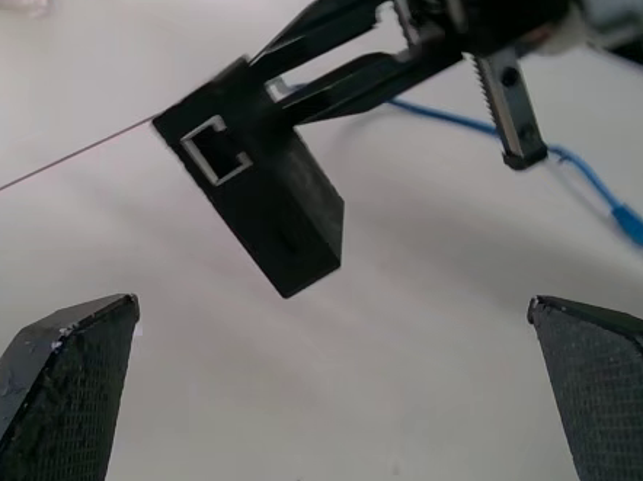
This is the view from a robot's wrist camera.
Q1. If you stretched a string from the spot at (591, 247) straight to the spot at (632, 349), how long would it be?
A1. 266 millimetres.

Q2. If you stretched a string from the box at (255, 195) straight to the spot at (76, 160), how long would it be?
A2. 155 millimetres.

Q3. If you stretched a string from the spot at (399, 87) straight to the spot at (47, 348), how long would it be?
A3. 137 millimetres.

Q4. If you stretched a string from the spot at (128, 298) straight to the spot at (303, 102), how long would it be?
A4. 94 millimetres.

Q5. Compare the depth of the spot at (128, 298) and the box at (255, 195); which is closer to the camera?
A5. The spot at (128, 298).

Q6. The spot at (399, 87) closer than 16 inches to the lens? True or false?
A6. True.

